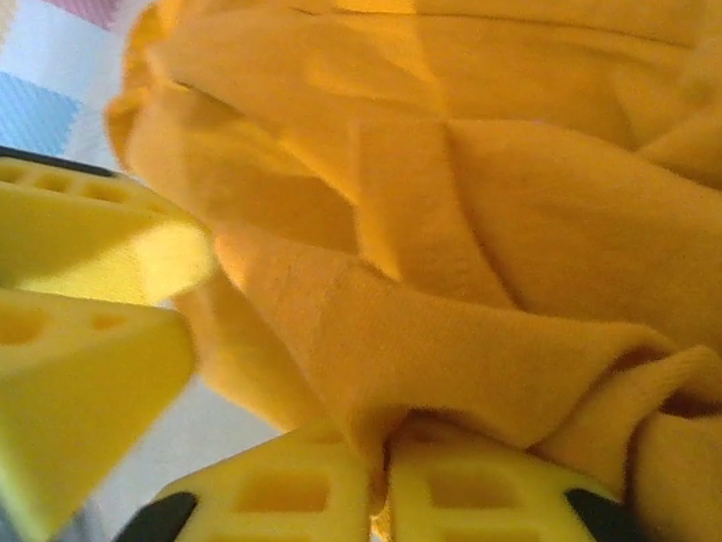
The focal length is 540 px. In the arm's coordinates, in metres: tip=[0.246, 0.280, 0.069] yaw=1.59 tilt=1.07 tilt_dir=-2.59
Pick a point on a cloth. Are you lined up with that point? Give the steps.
Cloth: pixel (487, 147)
Going straight down, the gripper lands at: (442, 437)
Gap right in the picture ~ 0.019 m
Gap up in the picture ~ 0.056 m
Picture right, in the arm's axes = (cos(yaw), sin(yaw)) = (cos(1.59), sin(1.59)) = (-0.019, 1.000)
Picture up, in the arm's axes = (-sin(yaw), cos(yaw)) = (-1.000, -0.019)
Move = gap right * picture right + gap up * picture up = 0.019 * (-0.019, 1.000) + 0.056 * (-1.000, -0.019) = (-0.056, 0.018) m
Goal = tip + move = (0.246, 0.280) + (-0.056, 0.018) = (0.190, 0.298) m
Distance to move = sqrt((-0.056)**2 + 0.018**2) = 0.059 m
Lined up (within 0.02 m)? 0.059 >= 0.02, so no
